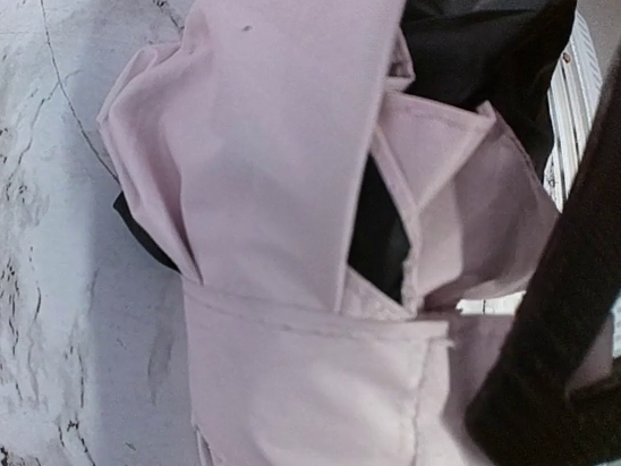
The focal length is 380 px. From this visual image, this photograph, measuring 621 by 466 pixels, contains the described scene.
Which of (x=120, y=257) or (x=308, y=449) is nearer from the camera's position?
(x=308, y=449)

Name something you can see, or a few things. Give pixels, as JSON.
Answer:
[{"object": "pink strap band", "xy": [313, 372]}, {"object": "umbrella", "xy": [290, 179]}]

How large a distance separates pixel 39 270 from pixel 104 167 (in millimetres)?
31

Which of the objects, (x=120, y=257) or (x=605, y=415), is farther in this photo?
(x=120, y=257)

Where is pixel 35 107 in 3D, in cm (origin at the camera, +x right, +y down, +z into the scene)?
(-7.3, -3.4, 8.0)

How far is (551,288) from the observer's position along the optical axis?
4.0cm

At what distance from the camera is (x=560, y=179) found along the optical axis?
18.7 cm

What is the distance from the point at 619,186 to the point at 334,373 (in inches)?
1.61

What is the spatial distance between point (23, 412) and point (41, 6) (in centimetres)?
11.2

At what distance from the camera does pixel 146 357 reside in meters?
0.09

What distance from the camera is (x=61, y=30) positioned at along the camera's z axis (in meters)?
0.08

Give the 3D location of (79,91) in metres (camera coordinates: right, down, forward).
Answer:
(-0.062, -0.039, 0.086)

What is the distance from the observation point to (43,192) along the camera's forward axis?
0.08 m

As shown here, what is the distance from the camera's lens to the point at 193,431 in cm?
9.0

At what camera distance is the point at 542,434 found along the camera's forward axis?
3.9cm

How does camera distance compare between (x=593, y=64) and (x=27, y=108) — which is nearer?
(x=27, y=108)

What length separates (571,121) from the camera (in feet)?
0.68

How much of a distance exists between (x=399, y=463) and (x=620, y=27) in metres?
0.59
